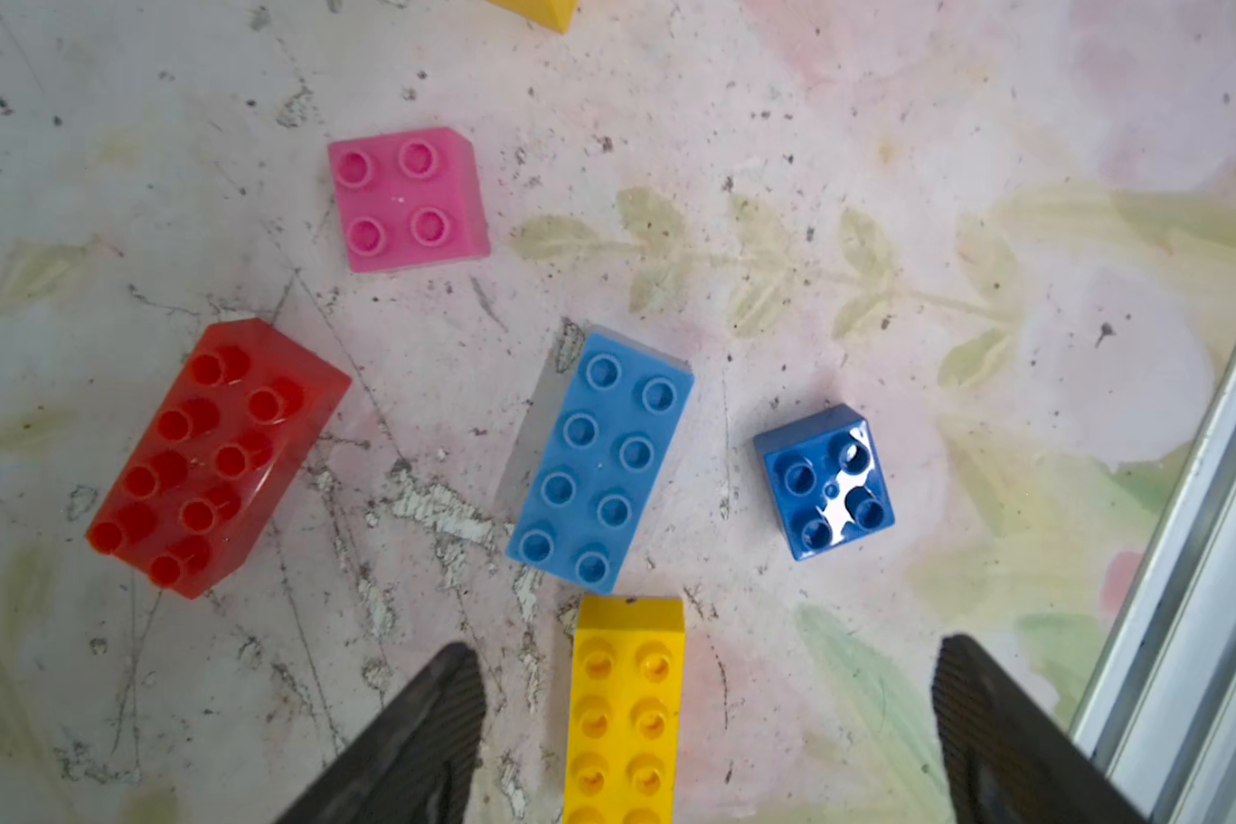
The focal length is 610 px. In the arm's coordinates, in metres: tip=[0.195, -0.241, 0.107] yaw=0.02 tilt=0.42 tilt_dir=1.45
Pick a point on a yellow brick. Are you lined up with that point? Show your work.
Yellow brick: at (627, 667)
Going straight down, the gripper lands at: (690, 485)
Error right in the image ≈ -0.019 m
Error up in the image ≈ -0.044 m
Image right, in the arm's axes = (cos(yaw), sin(yaw)) = (cos(0.02), sin(0.02)) = (1.000, 0.020)
Image up, in the arm's axes = (-sin(yaw), cos(yaw)) = (-0.020, 1.000)
Move = error right × image right + error up × image up = -0.019 × (1.000, 0.020) + (-0.044) × (-0.020, 1.000) = (-0.018, -0.044) m
Goal = tip + move = (0.195, -0.241) + (-0.018, -0.044) = (0.177, -0.285) m
Distance to move = √((-0.018)² + (-0.044)²) = 0.048 m
Lined up (within 0.02 m)? 0.048 ≥ 0.02, so no
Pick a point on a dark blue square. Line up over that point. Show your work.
Dark blue square: at (821, 452)
Going straight down, the gripper lands at: (690, 485)
Error right in the image ≈ 0.037 m
Error up in the image ≈ 0.013 m
Image right, in the arm's axes = (cos(yaw), sin(yaw)) = (cos(0.02), sin(0.02)) = (1.000, 0.020)
Image up, in the arm's axes = (-sin(yaw), cos(yaw)) = (-0.020, 1.000)
Move = error right × image right + error up × image up = 0.037 × (1.000, 0.020) + 0.013 × (-0.020, 1.000) = (0.037, 0.014) m
Goal = tip + move = (0.195, -0.241) + (0.037, 0.014) = (0.232, -0.227) m
Distance to move = √(0.037² + 0.014²) = 0.040 m
Lined up before the move (within 0.02 m)? 0.040 ≥ 0.02, so no
